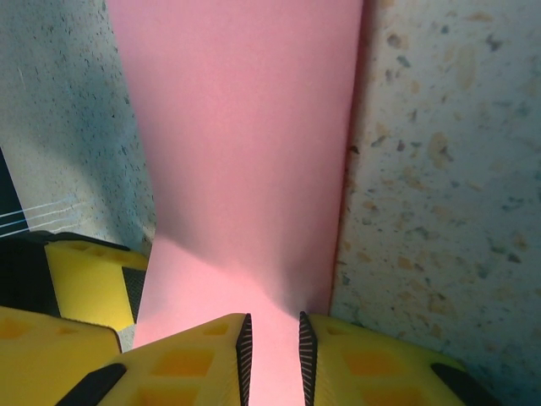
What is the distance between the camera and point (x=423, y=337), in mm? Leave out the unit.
68
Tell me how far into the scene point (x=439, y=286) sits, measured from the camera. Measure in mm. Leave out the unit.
62
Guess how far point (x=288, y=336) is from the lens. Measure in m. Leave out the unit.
0.102
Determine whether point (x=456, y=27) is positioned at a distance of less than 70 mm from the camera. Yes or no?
Yes
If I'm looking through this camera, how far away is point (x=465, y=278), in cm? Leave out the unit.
5.8
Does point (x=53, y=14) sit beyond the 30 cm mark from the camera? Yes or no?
No
